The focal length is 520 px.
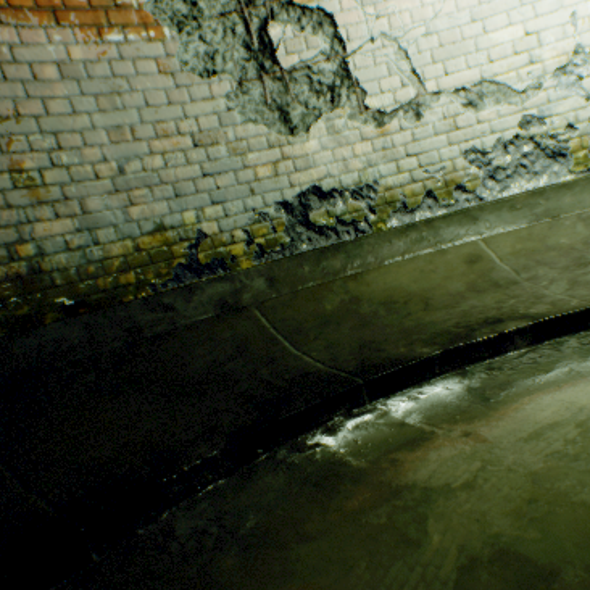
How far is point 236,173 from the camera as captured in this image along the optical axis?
3.67 meters

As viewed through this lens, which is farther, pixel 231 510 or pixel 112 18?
pixel 112 18

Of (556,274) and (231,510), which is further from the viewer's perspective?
(556,274)

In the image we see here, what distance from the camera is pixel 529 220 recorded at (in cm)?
371

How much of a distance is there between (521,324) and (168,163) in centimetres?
239

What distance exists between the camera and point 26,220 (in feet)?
10.1

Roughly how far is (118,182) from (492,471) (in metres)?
2.82

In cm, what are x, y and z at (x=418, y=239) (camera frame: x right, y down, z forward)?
(92, -39, 379)

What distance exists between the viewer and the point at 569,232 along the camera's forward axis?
3.42 meters

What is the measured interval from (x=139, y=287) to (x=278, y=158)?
4.26 ft

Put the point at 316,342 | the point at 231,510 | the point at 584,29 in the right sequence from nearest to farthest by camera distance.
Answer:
the point at 231,510, the point at 316,342, the point at 584,29

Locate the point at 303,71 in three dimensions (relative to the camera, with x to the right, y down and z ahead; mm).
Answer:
(84, -1503, 3757)

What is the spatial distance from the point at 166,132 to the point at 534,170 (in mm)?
2571

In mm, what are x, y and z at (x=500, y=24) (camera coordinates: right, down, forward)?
(1438, -1843, 3690)

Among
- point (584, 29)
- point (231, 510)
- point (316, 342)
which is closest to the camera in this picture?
point (231, 510)

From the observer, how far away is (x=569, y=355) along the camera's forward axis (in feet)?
7.07

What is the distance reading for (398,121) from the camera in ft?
12.6

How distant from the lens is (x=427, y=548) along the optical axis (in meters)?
1.13

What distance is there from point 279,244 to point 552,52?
7.57 feet

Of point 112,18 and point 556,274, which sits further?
point 112,18

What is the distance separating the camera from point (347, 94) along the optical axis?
380 centimetres

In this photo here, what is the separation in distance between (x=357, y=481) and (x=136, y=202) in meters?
2.46

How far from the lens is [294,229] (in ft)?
12.4
